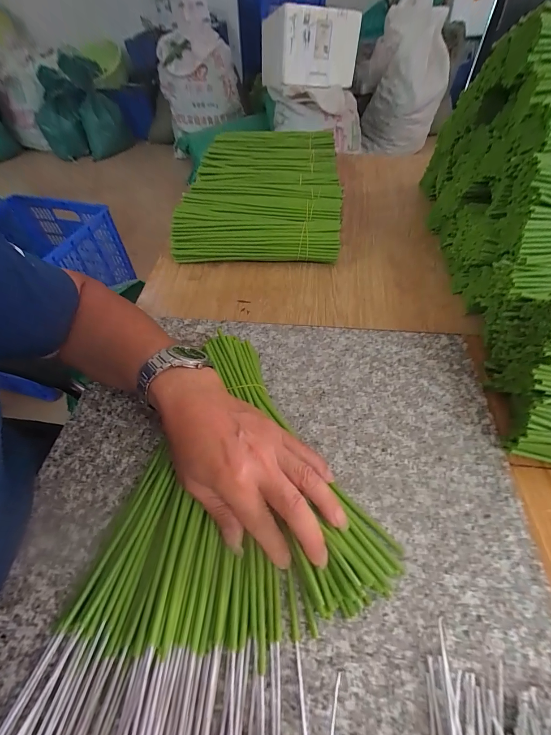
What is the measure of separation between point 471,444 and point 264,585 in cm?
23.7

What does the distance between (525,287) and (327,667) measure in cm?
38.8

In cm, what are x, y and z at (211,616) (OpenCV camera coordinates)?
(-4.7, 18.3, 23.5)

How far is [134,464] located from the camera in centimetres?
32.0

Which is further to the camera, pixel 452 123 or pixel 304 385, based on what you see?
pixel 452 123

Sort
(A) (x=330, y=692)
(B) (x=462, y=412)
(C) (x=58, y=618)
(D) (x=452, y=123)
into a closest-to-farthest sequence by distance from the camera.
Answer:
1. (A) (x=330, y=692)
2. (C) (x=58, y=618)
3. (B) (x=462, y=412)
4. (D) (x=452, y=123)

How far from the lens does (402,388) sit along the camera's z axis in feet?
1.195

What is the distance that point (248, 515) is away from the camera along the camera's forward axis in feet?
0.770

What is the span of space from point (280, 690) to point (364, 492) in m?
0.153

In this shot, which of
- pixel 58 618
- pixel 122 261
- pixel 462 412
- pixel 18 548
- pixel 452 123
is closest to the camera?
pixel 58 618

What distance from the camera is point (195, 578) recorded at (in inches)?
9.73

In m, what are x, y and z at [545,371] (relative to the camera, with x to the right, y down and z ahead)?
(0.242, 0.003, 0.288)

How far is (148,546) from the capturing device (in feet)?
0.862

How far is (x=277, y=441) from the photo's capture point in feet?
0.884

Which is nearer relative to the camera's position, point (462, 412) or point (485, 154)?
point (462, 412)

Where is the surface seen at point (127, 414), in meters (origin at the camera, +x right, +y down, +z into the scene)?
(-0.163, 0.052, 0.354)

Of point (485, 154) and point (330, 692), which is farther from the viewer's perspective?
point (485, 154)

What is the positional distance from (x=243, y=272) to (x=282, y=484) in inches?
14.36

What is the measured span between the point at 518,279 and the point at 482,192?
0.185 meters

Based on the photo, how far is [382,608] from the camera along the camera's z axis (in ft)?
0.802

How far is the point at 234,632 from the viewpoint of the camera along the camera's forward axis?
0.230 m

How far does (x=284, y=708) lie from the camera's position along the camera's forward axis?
0.214 metres

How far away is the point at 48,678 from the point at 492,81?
75.9cm
